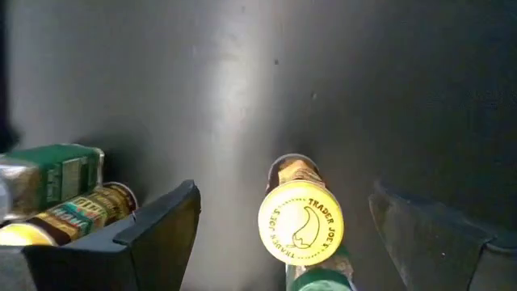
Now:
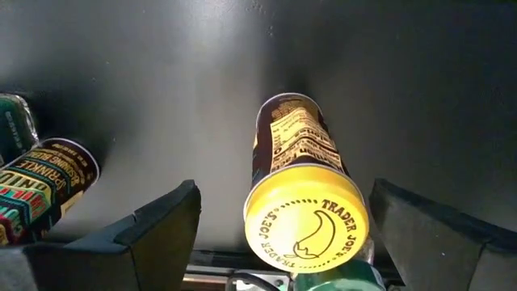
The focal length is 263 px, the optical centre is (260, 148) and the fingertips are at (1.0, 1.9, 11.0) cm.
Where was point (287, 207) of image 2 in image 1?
[286, 204]
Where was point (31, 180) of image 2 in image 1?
[96, 206]
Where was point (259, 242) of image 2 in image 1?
[269, 235]
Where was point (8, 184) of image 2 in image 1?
[82, 206]
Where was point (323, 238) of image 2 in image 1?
[312, 229]
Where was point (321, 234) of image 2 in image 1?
[310, 226]
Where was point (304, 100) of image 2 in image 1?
[304, 159]
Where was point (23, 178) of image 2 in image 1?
[91, 203]
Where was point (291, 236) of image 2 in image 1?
[290, 228]
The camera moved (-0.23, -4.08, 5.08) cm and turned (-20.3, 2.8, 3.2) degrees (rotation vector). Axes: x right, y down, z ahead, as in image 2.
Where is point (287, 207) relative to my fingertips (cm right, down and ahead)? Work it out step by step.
In image 1: (286, 204)
Lens distortion: small
With the camera's turn undone = (286, 204) rotated by (20.3, -2.8, -3.2) degrees = (273, 109)
Shift in y = 109 - 207 = -98 px
Pixels from centre = 109 - 148 = -39 px
Depth = (focal length * move down - pixels from centre * move ahead) / shift = (263 * (-4.08) - (-39) * 5.08) / (-98) = (-1073.04 - (-198.12)) / (-98) = -874.92 / (-98) = 8.9 cm
Right of the camera = (x - centre x) * depth / focal length = (287 - 260) * 8.9 / 263 = 0.9 cm
Down from the camera = (y - centre y) * depth / focal length = (207 - 148) * 8.9 / 263 = 2.0 cm
Offset = (right, down, depth) - fingertips = (0.9, 2.0, 8.9) - (1.0, 1.9, 11.0) = (-0.1, 0.1, -2.1) cm
If I closed now, would that point be between the fingertips? yes
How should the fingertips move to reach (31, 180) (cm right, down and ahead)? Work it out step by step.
In image 1: (96, 206)
Lens distortion: small
With the camera's turn undone = (96, 206) rotated by (20.3, -2.8, -3.2) degrees = (82, 122)
Shift in y = 122 - 180 = -58 px
Pixels from centre = 122 - 148 = -26 px
Depth = (focal length * move down - pixels from centre * move ahead) / shift = (263 * (-4.08) - (-26) * 5.08) / (-58) = (-1073.04 - (-132.08)) / (-58) = -940.96 / (-58) = 16.2 cm
Right of the camera: about -14.4 cm
Down from the camera: about 2.0 cm
Offset = (right, down, depth) - fingertips = (-14.4, 2.0, 16.2) - (1.0, 1.9, 11.0) = (-15.4, 0.1, 5.2) cm
If I closed now, would that point be between the fingertips? no
